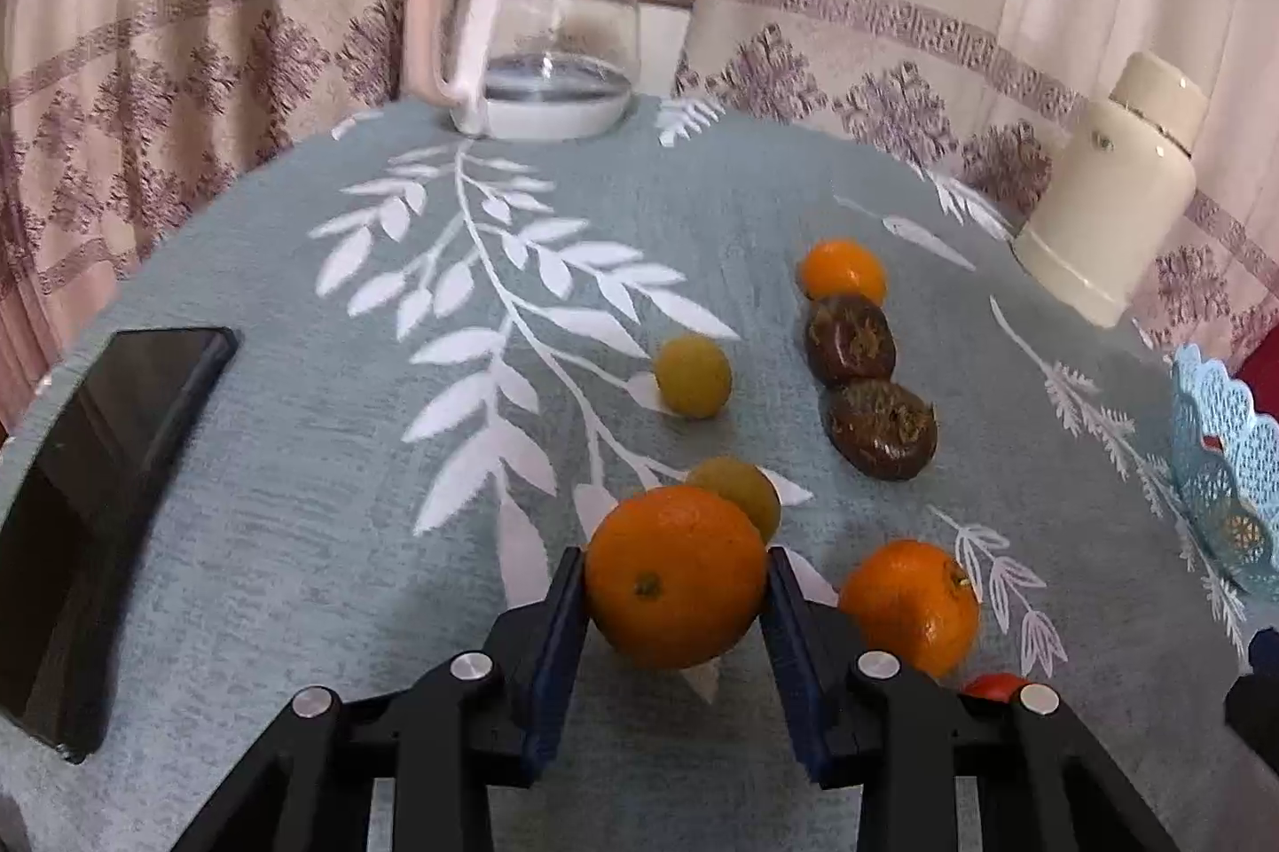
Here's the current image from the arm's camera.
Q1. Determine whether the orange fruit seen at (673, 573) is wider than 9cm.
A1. no

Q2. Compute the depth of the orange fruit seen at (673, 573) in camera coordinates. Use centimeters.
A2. Approximately 10.0cm.

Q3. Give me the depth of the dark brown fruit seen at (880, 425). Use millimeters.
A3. Close to 176mm.

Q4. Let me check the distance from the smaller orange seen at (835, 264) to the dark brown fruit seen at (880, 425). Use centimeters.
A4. I get 9.5cm.

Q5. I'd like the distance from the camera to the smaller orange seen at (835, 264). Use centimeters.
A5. Maybe 23.6cm.

